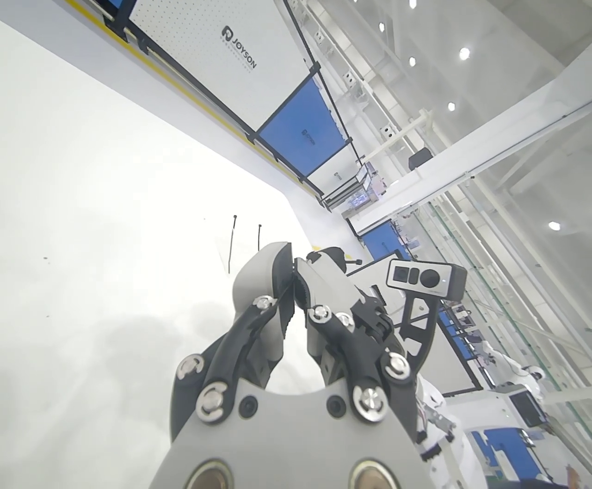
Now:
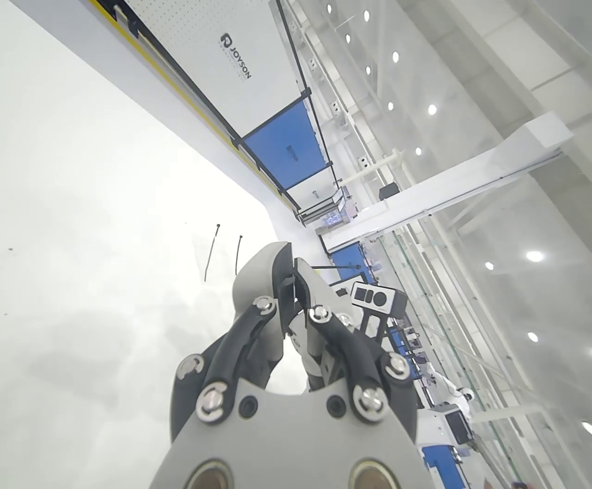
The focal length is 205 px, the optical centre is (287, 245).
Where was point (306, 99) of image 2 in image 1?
[316, 75]
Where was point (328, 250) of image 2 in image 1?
[358, 232]
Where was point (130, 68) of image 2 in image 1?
[142, 83]
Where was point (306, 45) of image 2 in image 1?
[310, 17]
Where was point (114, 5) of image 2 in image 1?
[124, 28]
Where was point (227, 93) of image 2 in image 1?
[234, 88]
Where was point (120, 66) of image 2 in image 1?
[133, 84]
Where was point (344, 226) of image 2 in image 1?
[373, 205]
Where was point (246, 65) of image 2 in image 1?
[250, 54]
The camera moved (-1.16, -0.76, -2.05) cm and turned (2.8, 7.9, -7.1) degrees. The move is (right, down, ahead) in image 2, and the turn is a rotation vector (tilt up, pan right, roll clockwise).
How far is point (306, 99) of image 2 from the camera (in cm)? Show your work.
Match in image 1: (316, 75)
Lens distortion: small
With the camera's turn undone = (316, 75) rotated by (-2.8, -7.9, 7.1) degrees = (306, 97)
Shift in y = 97 - 99 = -2 px, too small to triangulate
Depth by eye ~ 207.9 cm
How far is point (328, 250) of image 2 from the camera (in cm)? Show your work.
Match in image 1: (358, 232)
Lens distortion: small
With the camera's turn undone = (358, 232) rotated by (-2.8, -7.9, 7.1) degrees = (328, 249)
Shift in y = 249 - 250 = -1 px, too small to triangulate
Depth by eye ~ 354.8 cm
